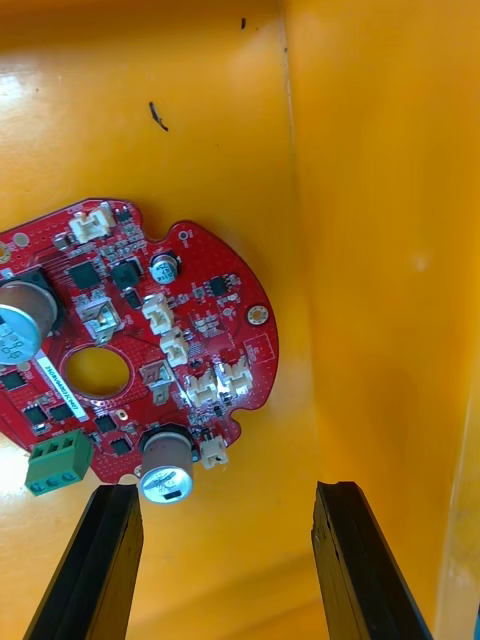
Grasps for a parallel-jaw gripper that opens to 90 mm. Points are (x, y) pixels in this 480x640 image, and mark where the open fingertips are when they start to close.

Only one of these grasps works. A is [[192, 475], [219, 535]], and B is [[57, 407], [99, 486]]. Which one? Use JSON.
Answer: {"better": "B", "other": "misses"}

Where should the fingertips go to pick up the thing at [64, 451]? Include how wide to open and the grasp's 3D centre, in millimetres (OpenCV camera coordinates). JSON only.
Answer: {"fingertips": [[40, 415], [82, 486]], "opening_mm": 32, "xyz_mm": [-52, 45, 122]}

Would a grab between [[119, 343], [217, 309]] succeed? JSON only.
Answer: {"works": true}

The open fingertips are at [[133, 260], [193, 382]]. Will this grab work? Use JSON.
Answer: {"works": false, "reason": "blocked"}

